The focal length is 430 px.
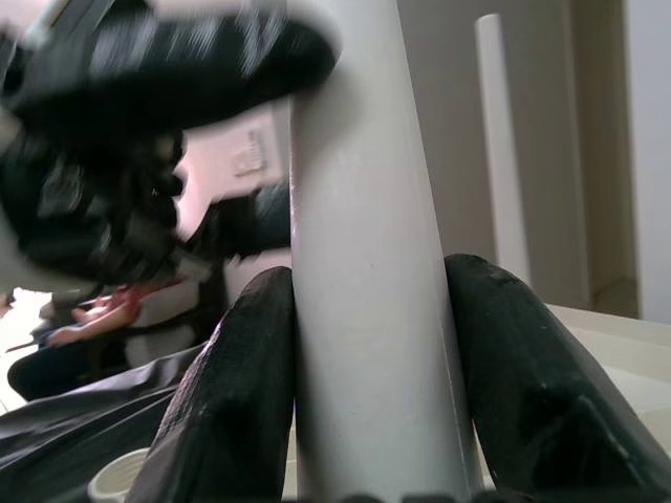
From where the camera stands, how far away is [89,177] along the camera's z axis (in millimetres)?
122

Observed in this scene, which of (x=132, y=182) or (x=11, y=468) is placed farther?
(x=11, y=468)

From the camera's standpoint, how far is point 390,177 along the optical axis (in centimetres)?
8.3

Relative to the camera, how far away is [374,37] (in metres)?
0.087

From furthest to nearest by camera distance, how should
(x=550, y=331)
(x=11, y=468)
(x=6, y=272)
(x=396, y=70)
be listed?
(x=11, y=468)
(x=6, y=272)
(x=396, y=70)
(x=550, y=331)

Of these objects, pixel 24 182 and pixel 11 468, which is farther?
pixel 11 468

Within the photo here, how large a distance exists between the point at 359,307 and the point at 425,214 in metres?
0.024

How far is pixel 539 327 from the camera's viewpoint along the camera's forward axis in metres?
0.065

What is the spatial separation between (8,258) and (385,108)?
11.6 centimetres

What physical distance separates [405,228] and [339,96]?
0.030 metres

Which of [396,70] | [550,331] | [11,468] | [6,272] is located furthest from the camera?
[11,468]

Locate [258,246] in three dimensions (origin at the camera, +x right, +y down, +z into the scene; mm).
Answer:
(-29, 0, 161)

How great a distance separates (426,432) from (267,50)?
7.3cm

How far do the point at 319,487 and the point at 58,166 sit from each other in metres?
0.110

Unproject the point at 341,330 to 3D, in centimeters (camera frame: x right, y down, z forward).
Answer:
(0.1, 1.5, 7.7)

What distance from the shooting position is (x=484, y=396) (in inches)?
2.79

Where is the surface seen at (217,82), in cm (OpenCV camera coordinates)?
(-2.2, -3.0, 7.7)

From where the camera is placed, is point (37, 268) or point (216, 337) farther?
point (37, 268)

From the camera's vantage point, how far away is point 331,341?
7.7 centimetres

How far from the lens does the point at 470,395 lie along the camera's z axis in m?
0.076

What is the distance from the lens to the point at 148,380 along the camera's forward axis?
0.727 m

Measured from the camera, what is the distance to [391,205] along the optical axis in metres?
0.082
